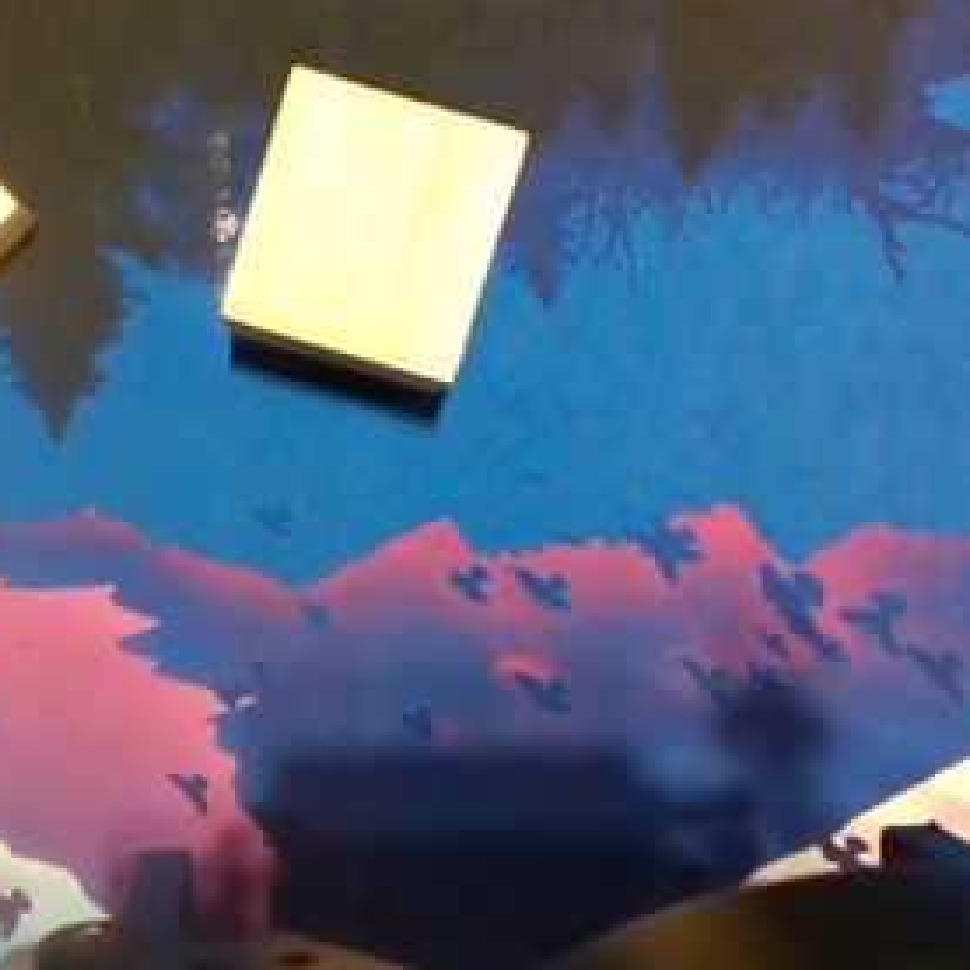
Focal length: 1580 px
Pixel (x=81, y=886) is 0 in above the table.
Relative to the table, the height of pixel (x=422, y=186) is 2 in.
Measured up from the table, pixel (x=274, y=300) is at 2 in.
